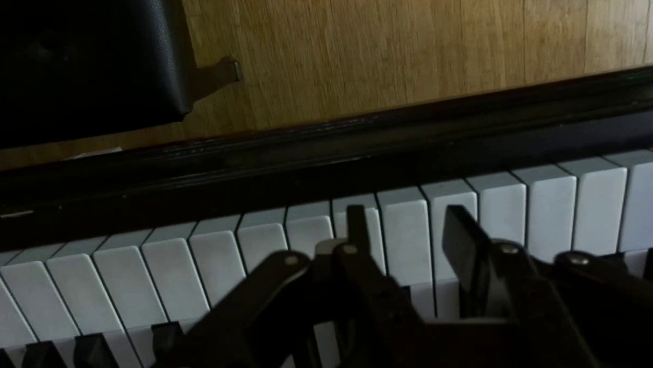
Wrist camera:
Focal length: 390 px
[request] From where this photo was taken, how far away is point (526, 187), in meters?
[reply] The camera is 0.185 meters from point (526, 187).
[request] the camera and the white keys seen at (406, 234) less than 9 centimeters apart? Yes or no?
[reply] no
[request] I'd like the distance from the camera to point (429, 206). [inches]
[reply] Roughly 7.4 inches from the viewpoint.
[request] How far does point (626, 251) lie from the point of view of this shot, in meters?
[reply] Around 0.200 meters.
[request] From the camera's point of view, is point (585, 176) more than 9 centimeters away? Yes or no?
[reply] yes
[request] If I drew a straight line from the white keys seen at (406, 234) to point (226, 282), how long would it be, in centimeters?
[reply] Looks like 9.3 centimeters.
